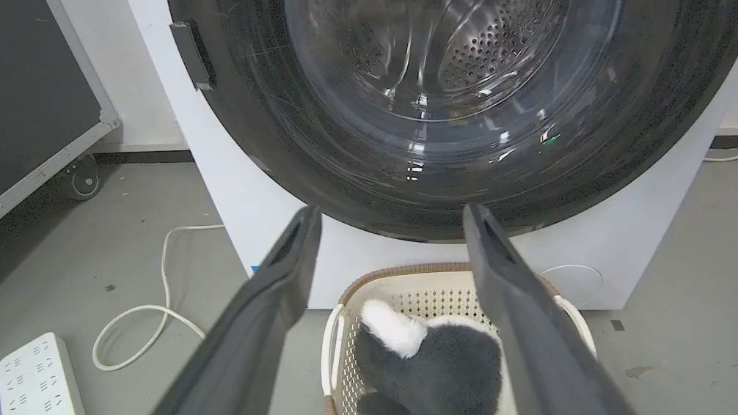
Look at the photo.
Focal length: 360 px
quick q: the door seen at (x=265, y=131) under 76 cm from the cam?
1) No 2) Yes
2
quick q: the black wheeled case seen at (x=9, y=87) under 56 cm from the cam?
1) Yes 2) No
2
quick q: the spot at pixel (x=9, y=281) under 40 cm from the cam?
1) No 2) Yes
1
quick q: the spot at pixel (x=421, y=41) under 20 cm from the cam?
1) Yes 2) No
2
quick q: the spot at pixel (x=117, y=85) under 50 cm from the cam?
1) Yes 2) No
2
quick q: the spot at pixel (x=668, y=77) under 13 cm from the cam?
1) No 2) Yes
1
